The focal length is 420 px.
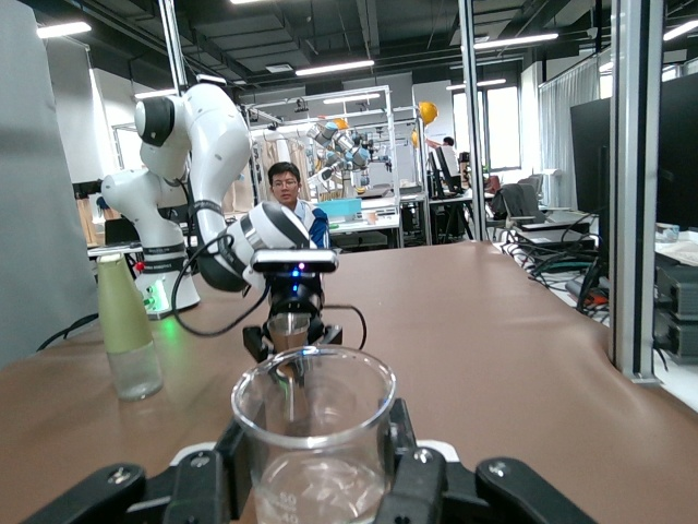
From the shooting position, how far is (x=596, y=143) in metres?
1.121

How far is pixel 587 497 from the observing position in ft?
1.258

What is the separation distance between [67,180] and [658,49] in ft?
7.031

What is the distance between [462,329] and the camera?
818mm

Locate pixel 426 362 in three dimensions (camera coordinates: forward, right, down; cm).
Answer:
(69.3, 12.4, 16.3)

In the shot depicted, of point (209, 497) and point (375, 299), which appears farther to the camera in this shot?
point (375, 299)

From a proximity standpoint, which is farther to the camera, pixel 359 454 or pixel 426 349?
pixel 426 349

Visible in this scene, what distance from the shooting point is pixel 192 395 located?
0.674 meters

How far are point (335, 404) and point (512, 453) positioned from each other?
378mm

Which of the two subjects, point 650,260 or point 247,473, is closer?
point 247,473

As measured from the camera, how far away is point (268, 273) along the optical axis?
518mm

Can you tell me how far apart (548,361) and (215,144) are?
648mm

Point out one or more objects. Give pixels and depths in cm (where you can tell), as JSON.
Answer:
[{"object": "jigger", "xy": [290, 326], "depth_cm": 48.4}, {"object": "bottle", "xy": [121, 326], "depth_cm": 65.7}, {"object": "clear cup", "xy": [315, 430]}]

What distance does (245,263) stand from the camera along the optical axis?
59.0cm

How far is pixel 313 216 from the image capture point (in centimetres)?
250.2

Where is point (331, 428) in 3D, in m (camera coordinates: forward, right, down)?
(0.157, -0.008, 0.061)

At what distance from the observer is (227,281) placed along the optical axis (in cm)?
60.2

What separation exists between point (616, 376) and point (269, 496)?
60.5 centimetres
